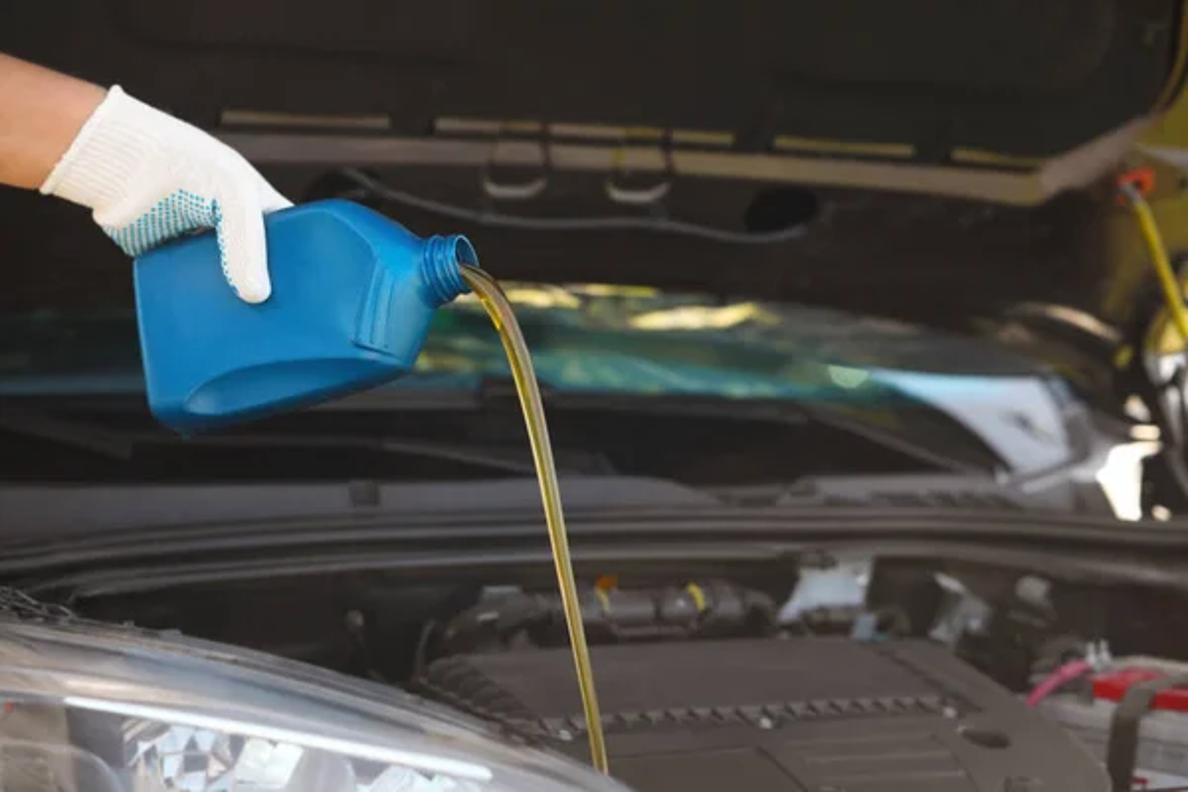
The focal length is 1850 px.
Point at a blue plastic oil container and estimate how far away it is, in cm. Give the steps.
Pixel: (301, 323)
Opposite edges: (143, 359), (476, 260)
Apparent size = √((476 - 143)² + (359 - 260)²) = 347 px
True size ≈ 22.7 cm
Depth = focal length · true size / apparent size = 1850 · 22.7 / 347 = 121.0 cm
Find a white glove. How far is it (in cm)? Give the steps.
Pixel: (169, 187)
Opposite edges: (76, 137), (264, 242)
Apparent size = √((264 - 76)² + (242 - 137)²) = 215 px
True size ≈ 14.2 cm
Depth = focal length · true size / apparent size = 1850 · 14.2 / 215 = 122.2 cm
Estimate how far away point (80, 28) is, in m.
1.579
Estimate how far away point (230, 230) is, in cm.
120.3
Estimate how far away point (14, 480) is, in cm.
155.6
